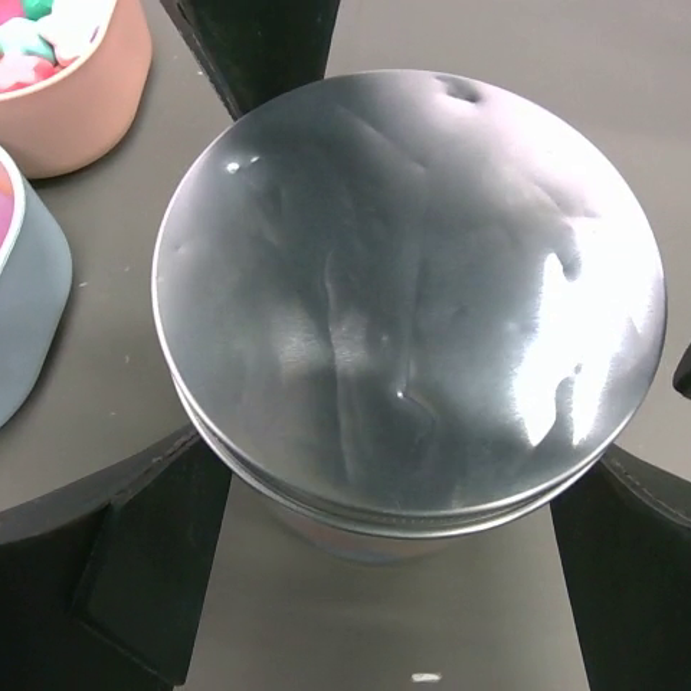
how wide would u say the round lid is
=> approx. 3.0 inches
